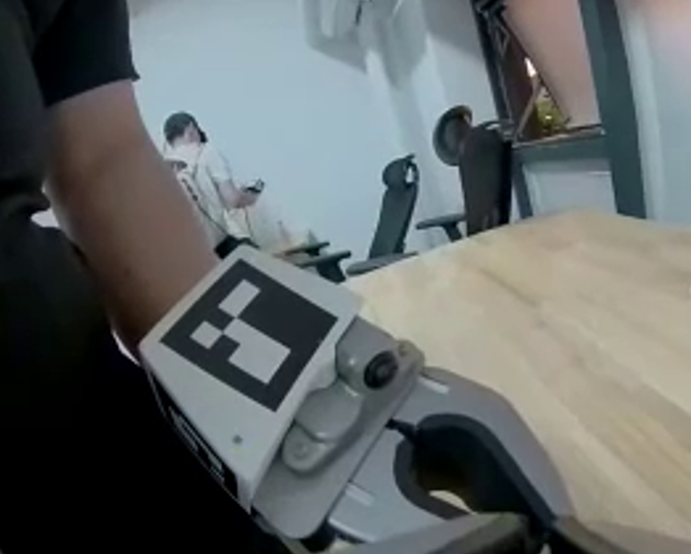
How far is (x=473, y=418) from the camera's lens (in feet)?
0.569

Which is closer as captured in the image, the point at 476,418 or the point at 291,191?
the point at 476,418

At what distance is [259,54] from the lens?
2.865m

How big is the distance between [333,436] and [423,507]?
0.047m

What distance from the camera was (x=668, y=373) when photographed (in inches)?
11.11

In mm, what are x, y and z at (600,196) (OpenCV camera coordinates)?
(1028, -377, 1437)

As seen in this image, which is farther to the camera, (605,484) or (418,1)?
(418,1)

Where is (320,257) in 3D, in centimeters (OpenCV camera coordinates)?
(-11.2, -8.8, 190.5)

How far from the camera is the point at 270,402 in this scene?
0.505ft

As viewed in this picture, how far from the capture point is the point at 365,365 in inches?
6.62

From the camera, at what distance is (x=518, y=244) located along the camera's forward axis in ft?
2.866

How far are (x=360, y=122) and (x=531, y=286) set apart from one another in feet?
8.424

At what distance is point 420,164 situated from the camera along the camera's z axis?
269.7 cm

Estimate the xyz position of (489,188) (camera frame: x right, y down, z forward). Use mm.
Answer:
(448, -301, 1255)

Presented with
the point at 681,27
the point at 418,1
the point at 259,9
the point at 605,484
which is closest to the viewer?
the point at 605,484

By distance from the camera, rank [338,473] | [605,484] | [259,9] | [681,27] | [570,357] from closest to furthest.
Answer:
[338,473]
[605,484]
[570,357]
[681,27]
[259,9]

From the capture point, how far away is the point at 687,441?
20.8 cm

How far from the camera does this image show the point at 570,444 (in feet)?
0.898

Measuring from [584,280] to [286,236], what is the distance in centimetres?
269.8

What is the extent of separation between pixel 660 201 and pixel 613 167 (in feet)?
0.709

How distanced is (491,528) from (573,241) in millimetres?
808

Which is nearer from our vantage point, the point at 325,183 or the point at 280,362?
the point at 280,362

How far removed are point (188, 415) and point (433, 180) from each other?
260.1 centimetres
